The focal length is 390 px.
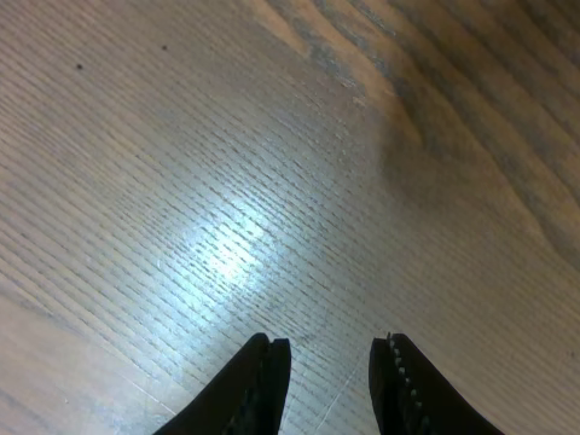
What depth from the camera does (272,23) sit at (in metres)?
0.163

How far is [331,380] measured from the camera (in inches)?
7.97

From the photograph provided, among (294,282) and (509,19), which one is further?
(294,282)

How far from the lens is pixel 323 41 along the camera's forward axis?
16.1cm

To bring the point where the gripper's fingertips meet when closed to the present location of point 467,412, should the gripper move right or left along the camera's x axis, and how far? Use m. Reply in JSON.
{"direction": "right", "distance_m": 0.018}

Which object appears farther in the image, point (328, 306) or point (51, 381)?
point (51, 381)

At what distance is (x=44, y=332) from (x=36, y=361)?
0.020 meters

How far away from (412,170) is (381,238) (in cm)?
3.4

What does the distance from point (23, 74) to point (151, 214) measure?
82mm

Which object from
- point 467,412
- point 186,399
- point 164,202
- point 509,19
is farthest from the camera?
point 186,399

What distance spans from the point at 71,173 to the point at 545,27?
217mm

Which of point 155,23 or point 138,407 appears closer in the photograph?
point 155,23

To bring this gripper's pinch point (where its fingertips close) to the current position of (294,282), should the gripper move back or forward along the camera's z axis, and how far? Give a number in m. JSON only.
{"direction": "forward", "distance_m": 0.097}

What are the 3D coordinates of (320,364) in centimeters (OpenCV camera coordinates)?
(1.6, 7.6, 20.1)

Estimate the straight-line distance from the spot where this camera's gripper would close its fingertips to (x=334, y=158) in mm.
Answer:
99

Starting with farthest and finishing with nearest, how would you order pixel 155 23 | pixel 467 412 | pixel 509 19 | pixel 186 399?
pixel 186 399 → pixel 155 23 → pixel 509 19 → pixel 467 412

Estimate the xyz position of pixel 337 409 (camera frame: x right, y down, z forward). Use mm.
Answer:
(26, 102, 207)

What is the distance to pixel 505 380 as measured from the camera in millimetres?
187

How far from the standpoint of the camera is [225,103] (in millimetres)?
175

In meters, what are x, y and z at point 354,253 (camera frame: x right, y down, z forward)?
(0.031, 0.017, 0.182)

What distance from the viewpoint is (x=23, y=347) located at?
0.749ft

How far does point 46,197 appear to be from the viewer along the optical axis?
201 millimetres

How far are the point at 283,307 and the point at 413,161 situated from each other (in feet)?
0.309

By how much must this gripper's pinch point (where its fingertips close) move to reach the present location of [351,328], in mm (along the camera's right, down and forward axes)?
(22, 21, 98)

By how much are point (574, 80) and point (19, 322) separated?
29.3 centimetres

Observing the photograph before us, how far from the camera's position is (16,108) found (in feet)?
0.628

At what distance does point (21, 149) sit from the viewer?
0.196 metres
